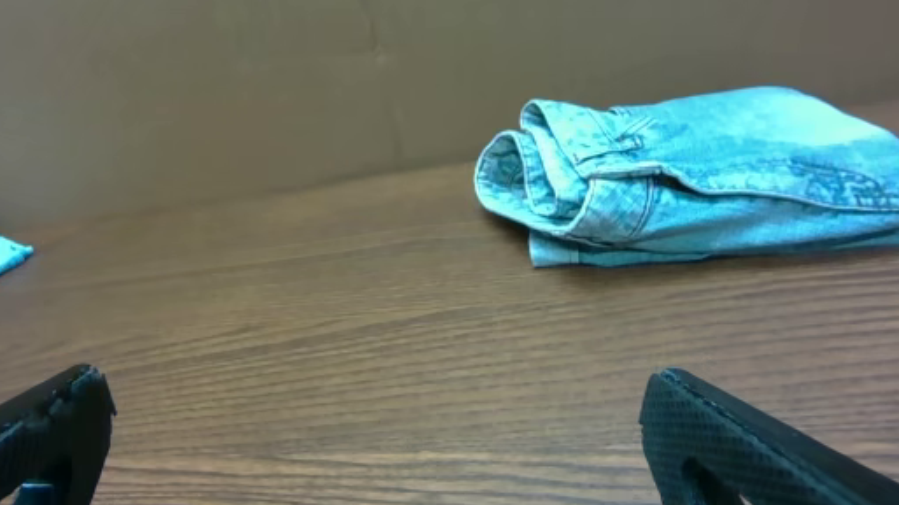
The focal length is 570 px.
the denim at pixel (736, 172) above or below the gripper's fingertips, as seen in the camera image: Above.
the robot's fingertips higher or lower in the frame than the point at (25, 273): Lower.
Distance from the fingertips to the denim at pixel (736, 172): 0.369 m.
